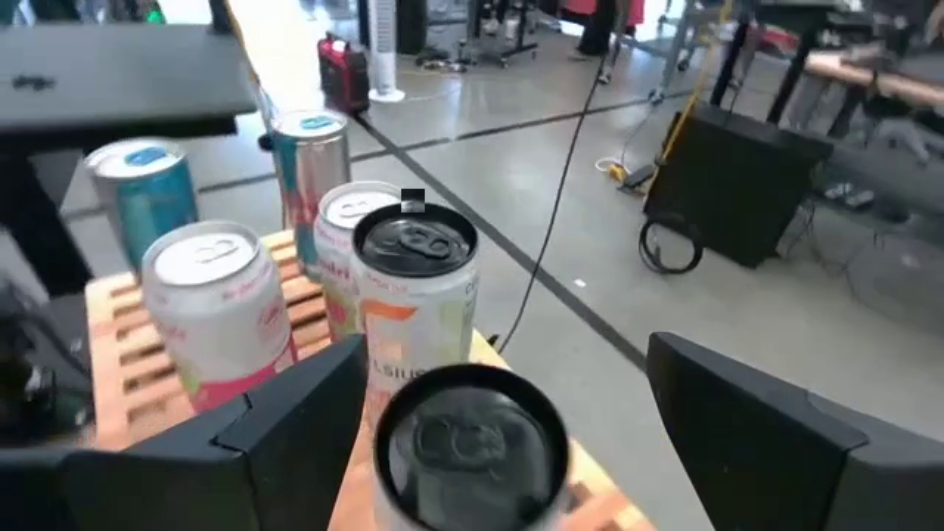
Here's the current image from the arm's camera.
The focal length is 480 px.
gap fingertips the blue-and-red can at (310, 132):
28.3 centimeters
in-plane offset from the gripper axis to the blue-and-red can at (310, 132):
left: 12.2 centimeters; up: 2.7 centimeters
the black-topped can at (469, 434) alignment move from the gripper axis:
left: 1.0 centimeters; down: 3.5 centimeters
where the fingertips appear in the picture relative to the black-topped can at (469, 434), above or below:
above
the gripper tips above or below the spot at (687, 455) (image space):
above
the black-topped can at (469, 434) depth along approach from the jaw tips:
1.3 centimeters
